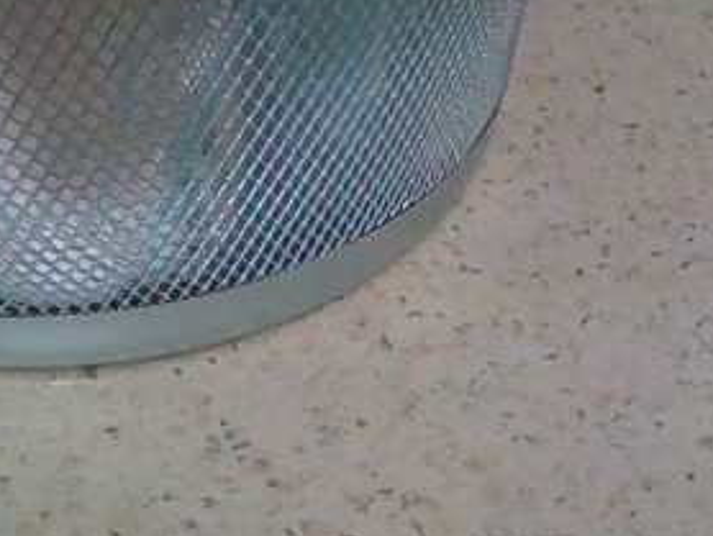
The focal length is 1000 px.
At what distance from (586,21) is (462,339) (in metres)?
0.132

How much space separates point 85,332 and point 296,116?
0.196 ft

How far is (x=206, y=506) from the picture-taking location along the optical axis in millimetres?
184

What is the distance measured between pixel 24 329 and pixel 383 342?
0.233ft

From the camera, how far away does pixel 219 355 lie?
207mm

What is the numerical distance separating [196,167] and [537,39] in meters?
0.151

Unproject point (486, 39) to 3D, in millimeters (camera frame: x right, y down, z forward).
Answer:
(26, -46, 200)

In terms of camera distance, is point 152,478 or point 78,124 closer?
point 78,124

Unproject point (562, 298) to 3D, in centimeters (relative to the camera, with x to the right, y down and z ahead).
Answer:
(4.7, 0.7, 22.2)

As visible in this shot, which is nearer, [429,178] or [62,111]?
[62,111]

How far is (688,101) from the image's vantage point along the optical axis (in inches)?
10.81

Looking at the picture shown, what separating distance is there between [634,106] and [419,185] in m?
0.090

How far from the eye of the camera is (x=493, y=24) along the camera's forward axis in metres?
0.199

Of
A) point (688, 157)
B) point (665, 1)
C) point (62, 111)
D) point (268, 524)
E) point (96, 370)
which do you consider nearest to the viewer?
point (62, 111)

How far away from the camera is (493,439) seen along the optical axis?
7.72 inches

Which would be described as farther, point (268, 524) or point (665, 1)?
point (665, 1)

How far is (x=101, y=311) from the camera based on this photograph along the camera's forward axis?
19.1 cm

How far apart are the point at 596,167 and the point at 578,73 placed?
0.134 feet

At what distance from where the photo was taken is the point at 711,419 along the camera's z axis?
7.94 inches

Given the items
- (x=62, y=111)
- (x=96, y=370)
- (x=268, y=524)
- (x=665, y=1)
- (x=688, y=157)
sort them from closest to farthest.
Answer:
(x=62, y=111)
(x=268, y=524)
(x=96, y=370)
(x=688, y=157)
(x=665, y=1)

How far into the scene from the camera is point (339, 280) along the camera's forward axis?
21.4 cm

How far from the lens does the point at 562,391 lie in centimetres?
20.5

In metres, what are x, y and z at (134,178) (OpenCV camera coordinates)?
(-0.037, -0.015, 0.170)
